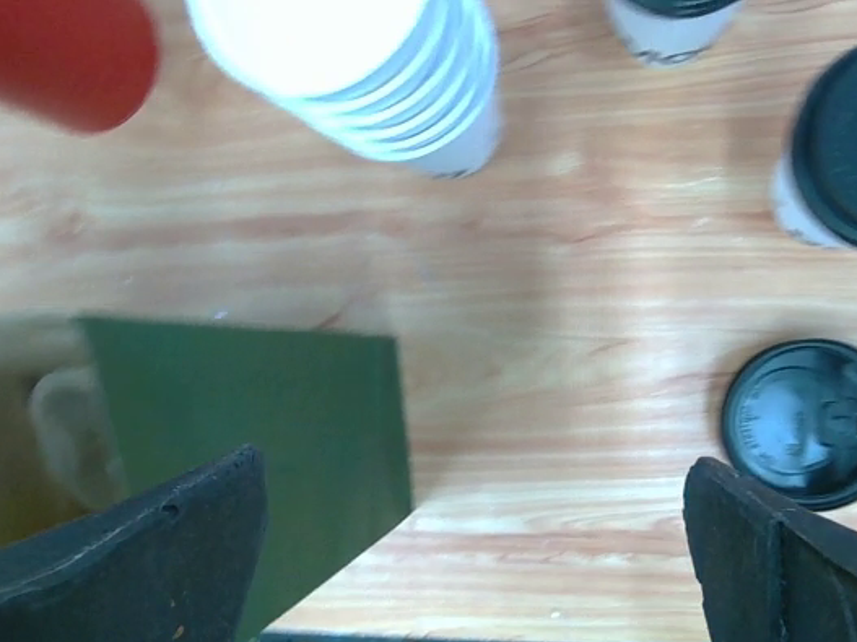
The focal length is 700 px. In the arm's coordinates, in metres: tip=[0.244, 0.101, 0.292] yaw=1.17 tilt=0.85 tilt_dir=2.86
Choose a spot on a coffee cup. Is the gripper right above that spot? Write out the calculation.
Coffee cup: at (667, 25)
Spot straight below the gripper: (560, 391)
Gap right in the image ≈ 0.057 m
Gap up in the image ≈ 0.173 m
Image right, in the arm's axes = (cos(yaw), sin(yaw)) = (cos(1.17), sin(1.17)) = (0.390, 0.921)
Image up, in the arm's axes = (-sin(yaw), cos(yaw)) = (-0.921, 0.390)
Move = gap right · image right + gap up · image up = 0.057 · (0.390, 0.921) + 0.173 · (-0.921, 0.390) = (-0.137, 0.120) m
New position = tip + move = (0.244, 0.101) + (-0.137, 0.120) = (0.107, 0.221) m
Distance to move = √((-0.137)² + 0.120²) = 0.182 m
Lined up (within 0.02 m)? 0.182 ≥ 0.02, so no
